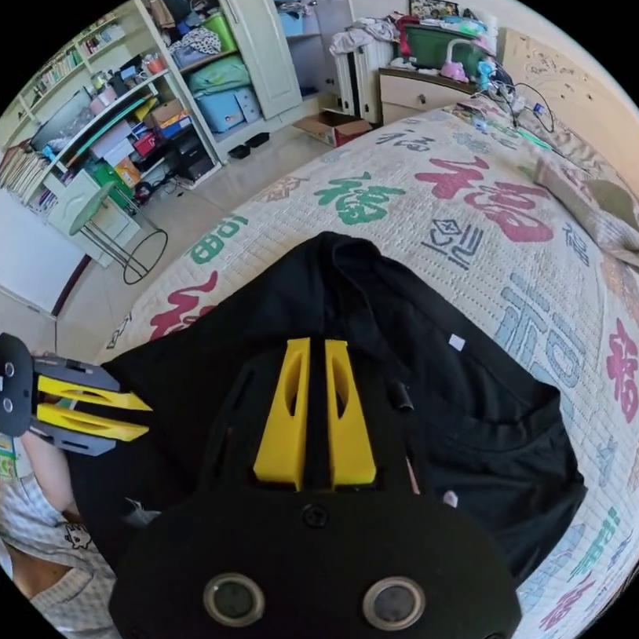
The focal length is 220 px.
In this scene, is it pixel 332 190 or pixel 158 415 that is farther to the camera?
pixel 332 190

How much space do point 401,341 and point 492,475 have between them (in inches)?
5.93

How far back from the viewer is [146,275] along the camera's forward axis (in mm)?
1176

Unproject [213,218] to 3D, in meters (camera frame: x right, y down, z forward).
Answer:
(-0.672, -0.660, 1.256)

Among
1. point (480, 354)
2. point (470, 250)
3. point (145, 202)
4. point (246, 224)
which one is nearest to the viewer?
point (480, 354)

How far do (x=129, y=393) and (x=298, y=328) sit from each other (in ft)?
0.754

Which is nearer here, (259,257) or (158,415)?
(158,415)

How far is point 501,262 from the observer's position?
0.214m

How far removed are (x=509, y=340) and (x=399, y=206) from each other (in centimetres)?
22.2

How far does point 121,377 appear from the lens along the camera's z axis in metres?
0.215

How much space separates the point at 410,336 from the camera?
188 millimetres

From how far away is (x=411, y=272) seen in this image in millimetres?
217

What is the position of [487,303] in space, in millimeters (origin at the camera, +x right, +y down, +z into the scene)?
(177, -21, 196)

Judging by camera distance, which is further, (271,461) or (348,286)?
(348,286)

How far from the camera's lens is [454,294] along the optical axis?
8.15 inches

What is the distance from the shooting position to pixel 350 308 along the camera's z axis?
20.7 centimetres

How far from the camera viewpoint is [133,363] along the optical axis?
0.723 ft

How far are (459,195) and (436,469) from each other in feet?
1.206

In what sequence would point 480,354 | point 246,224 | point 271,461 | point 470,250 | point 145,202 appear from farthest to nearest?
point 145,202 → point 246,224 → point 470,250 → point 480,354 → point 271,461

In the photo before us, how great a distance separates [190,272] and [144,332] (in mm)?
113

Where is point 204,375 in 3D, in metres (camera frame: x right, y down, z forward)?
(-0.117, 0.055, 0.201)

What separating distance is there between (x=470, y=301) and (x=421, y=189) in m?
0.207

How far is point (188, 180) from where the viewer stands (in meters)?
1.526
